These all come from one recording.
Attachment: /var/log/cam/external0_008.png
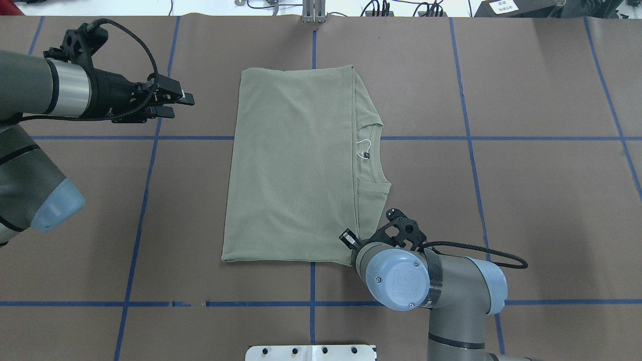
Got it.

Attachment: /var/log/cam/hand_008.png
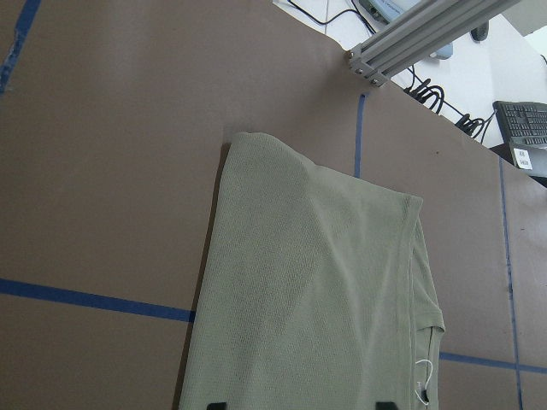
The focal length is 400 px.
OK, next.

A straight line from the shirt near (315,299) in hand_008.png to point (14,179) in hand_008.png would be 30.7cm long.
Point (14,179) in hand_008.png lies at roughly 30.2cm from the camera.
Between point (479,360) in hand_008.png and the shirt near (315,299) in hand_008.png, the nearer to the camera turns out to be the shirt near (315,299) in hand_008.png.
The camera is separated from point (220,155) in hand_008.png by 41.7cm.
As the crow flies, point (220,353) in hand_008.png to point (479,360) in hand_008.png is 44.4cm.
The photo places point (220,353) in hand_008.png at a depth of 36.3cm.
